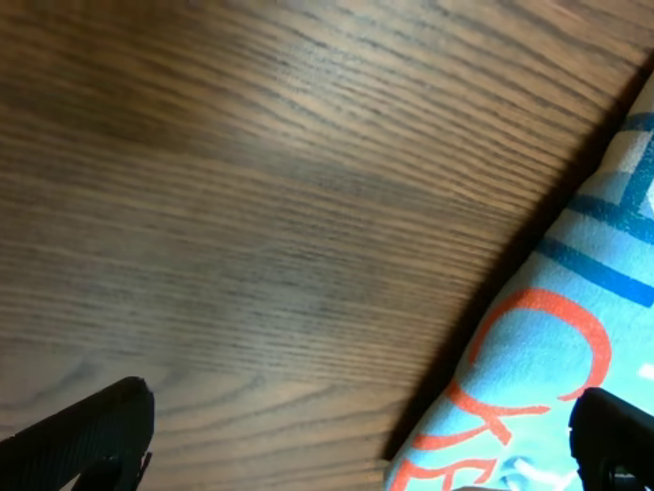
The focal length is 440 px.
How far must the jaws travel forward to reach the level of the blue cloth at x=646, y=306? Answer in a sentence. Counting only the direction the gripper points, the blue cloth at x=646, y=306 is ahead of the jaw tips by 6.3 cm.
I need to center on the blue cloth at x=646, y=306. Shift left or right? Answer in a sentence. Aligning the TCP with the blue cloth at x=646, y=306 requires a shift to the right.
